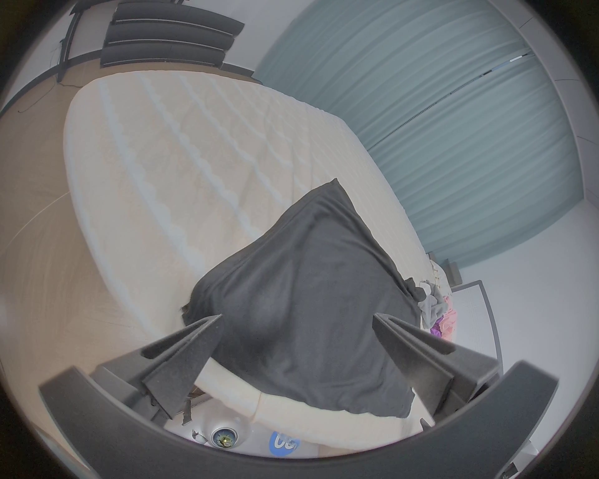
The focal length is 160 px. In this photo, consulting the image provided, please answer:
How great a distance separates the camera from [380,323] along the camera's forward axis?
8.1 centimetres

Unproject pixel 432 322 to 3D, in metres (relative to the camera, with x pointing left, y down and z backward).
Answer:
(-0.575, 0.356, -0.522)

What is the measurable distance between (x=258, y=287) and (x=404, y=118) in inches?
67.86

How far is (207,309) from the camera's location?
5.01 inches

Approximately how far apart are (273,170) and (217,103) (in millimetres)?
192

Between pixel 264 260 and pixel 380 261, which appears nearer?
pixel 264 260

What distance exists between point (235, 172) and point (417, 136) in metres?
1.65

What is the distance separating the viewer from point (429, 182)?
121.7 centimetres

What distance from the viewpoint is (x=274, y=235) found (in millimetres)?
210

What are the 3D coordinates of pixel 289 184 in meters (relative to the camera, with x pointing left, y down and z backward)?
(0.016, -0.097, -0.278)

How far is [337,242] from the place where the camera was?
302 millimetres

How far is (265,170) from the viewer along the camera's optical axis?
253 mm

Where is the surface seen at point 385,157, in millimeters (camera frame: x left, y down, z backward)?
(-817, -774, -1313)

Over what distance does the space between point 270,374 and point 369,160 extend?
1.24 meters

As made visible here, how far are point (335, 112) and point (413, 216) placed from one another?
1.31 m

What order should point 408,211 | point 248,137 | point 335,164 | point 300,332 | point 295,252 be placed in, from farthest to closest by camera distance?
point 408,211
point 335,164
point 248,137
point 295,252
point 300,332

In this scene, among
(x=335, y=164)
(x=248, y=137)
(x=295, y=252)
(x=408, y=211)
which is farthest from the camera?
(x=408, y=211)

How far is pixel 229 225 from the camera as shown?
0.18 m

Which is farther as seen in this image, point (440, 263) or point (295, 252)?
point (440, 263)

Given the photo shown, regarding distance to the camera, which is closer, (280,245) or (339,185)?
(280,245)

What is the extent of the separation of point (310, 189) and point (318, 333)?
258mm

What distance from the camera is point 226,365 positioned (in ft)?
0.39

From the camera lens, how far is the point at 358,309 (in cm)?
27.0
